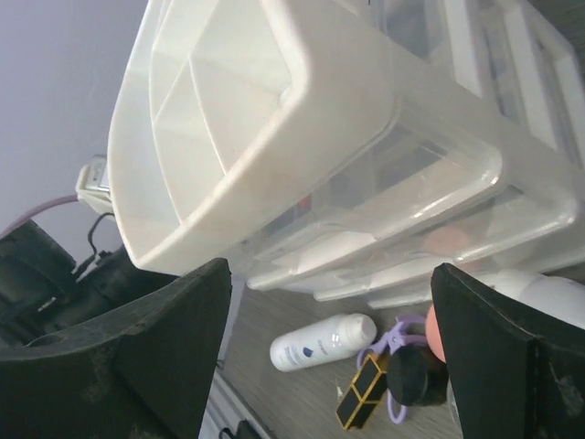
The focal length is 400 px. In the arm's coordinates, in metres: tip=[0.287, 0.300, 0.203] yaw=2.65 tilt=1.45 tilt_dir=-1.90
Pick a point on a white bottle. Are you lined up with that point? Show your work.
White bottle: at (330, 340)
Going straight down, the gripper lands at: (573, 336)
Gap right in the picture ≈ -0.206 m
Gap up in the picture ≈ 0.029 m
Picture right, in the arm's axes = (cos(yaw), sin(yaw)) = (cos(2.65), sin(2.65)) = (-0.882, 0.472)
Picture up, in the arm's axes = (-sin(yaw), cos(yaw)) = (-0.472, -0.882)
Move = gap right × picture right + gap up × picture up = -0.206 × (-0.882, 0.472) + 0.029 × (-0.472, -0.882) = (0.168, -0.123) m
Target = tip + move = (0.287, 0.300) + (0.168, -0.123) = (0.455, 0.177) m
Length of the move = √(0.168² + (-0.123)²) = 0.208 m
Lined up (within 0.02 m)? 0.208 ≥ 0.02, so no
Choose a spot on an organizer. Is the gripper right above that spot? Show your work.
Organizer: at (355, 142)
Going straight down, the gripper lands at: (573, 336)
Gap right in the picture ≈ 0.030 m (measured in the arm's xy plane; from this camera angle, the point appears left of the landing spot)
Gap up in the picture ≈ 0.038 m
Picture right, in the arm's axes = (cos(yaw), sin(yaw)) = (cos(2.65), sin(2.65)) = (-0.882, 0.472)
Picture up, in the arm's axes = (-sin(yaw), cos(yaw)) = (-0.472, -0.882)
Move = gap right × picture right + gap up × picture up = 0.030 × (-0.882, 0.472) + 0.038 × (-0.472, -0.882) = (-0.044, -0.019) m
Target = tip + move = (0.287, 0.300) + (-0.044, -0.019) = (0.243, 0.281) m
Length of the move = √((-0.044)² + (-0.019)²) = 0.048 m
Lined up (within 0.02 m)? 0.048 ≥ 0.02, so no
